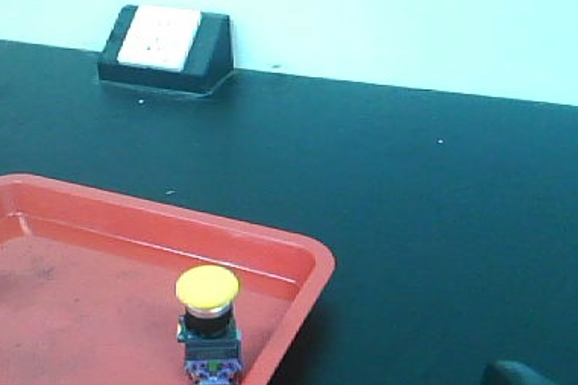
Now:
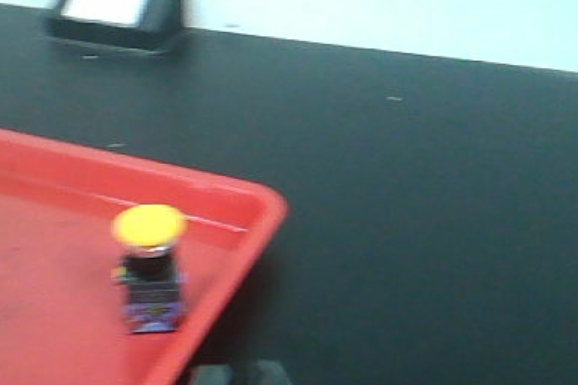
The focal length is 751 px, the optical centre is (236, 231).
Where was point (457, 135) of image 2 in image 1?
[502, 179]
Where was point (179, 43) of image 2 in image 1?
[227, 85]
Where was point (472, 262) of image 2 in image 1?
[521, 314]
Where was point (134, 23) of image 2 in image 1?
[182, 67]
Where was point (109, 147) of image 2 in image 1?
[163, 194]
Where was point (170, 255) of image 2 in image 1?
[228, 314]
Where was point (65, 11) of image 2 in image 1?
[117, 56]
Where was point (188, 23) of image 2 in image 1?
[235, 64]
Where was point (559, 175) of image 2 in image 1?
out of view
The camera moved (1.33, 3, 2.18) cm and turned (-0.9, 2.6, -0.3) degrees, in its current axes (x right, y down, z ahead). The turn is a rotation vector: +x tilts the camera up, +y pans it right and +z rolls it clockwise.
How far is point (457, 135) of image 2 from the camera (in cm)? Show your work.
Match in image 1: (502, 179)
Lens distortion: small
Without the rotation = (502, 179) rotated by (0.9, -2.6, 0.3) degrees = (465, 169)
Shift in y = 169 - 135 = 34 px
Pixels from centre = 169 - 231 = -62 px
Depth = (focal length × move down - pixels from centre × move ahead) / shift = (751 × 3 - (-62) × 2.18) / 34 = (2253 - (-135.16)) / 34 = 2388.16 / 34 = 70.2 cm
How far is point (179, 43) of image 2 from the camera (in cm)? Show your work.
Match in image 1: (227, 85)
Lens distortion: small
Without the rotation = (227, 85) rotated by (0.9, -2.6, 0.3) degrees = (194, 72)
Shift in y = 72 - 43 = 29 px
Pixels from centre = 72 - 231 = -159 px
Depth = (focal length × move down - pixels from centre × move ahead) / shift = (751 × 3 - (-159) × 2.18) / 29 = (2253 - (-346.62)) / 29 = 2599.62 / 29 = 89.6 cm
